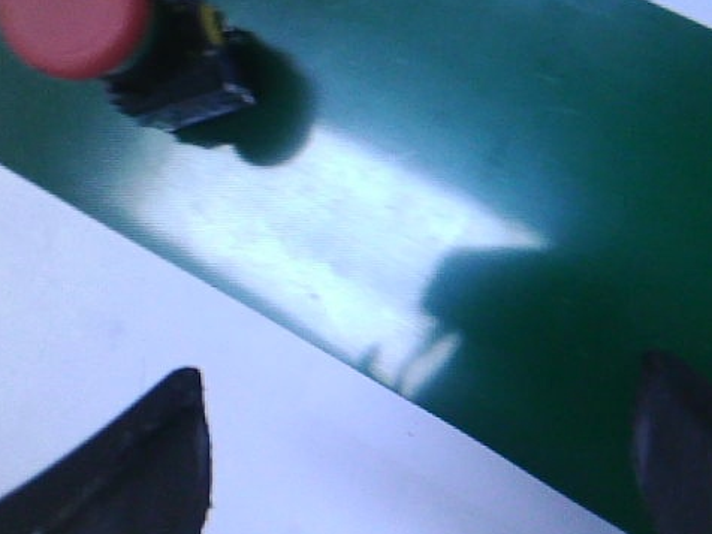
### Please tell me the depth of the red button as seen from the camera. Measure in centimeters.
14.6 cm

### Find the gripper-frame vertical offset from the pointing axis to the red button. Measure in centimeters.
up 6.0 cm

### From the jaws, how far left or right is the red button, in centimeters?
left 7.0 cm

